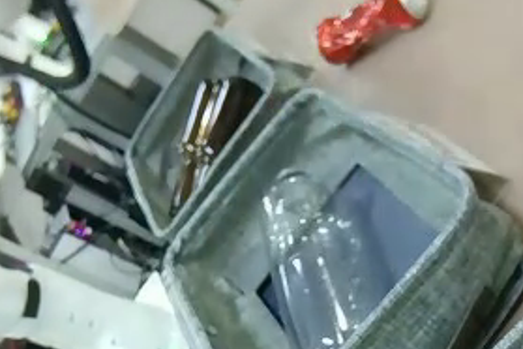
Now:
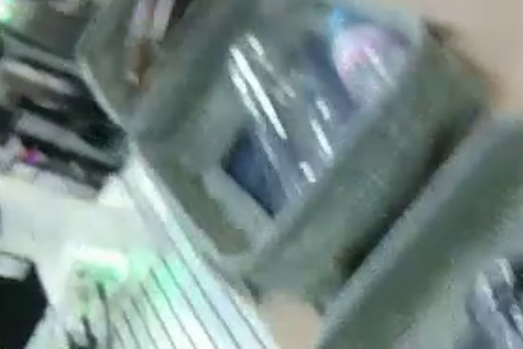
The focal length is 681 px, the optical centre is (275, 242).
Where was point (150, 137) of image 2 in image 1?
[186, 257]
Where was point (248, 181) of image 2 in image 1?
[283, 315]
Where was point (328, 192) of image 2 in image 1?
out of view
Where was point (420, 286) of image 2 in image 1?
out of view
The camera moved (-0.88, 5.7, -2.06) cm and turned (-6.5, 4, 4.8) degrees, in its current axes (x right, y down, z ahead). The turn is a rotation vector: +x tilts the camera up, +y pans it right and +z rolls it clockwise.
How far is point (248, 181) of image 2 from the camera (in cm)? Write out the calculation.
Same point in image 1: (283, 315)
Lens distortion: small
Corrected for the turn = (283, 315) rotated by (6.5, -4, -4.8) degrees = (238, 239)
Shift in y = 239 − 181 = 58 px
Pixels from centre = 239 − 242 = -3 px
Depth = (focal length × move down − pixels from centre × move ahead) ÷ shift = (681 × 5.7 − (-3) × (-2.06)) ÷ 58 = (3881.7 − 6.18) ÷ 58 = 3875.52 ÷ 58 = 66.8 cm
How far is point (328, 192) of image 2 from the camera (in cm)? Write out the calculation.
Same point in image 1: out of view, so can't triangulate
Depth ≈ 44.8 cm
